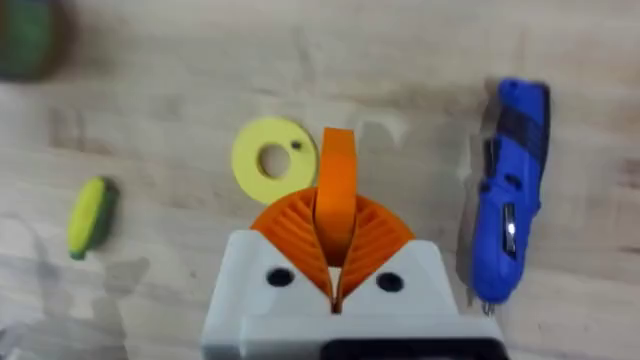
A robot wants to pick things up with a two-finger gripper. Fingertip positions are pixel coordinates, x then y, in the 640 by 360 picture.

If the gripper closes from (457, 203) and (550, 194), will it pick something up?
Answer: Yes

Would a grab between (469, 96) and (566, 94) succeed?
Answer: No

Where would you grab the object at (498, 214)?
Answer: [[465, 187], [545, 196]]

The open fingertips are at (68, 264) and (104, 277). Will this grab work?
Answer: No

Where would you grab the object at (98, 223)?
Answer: [[77, 192], [123, 193]]

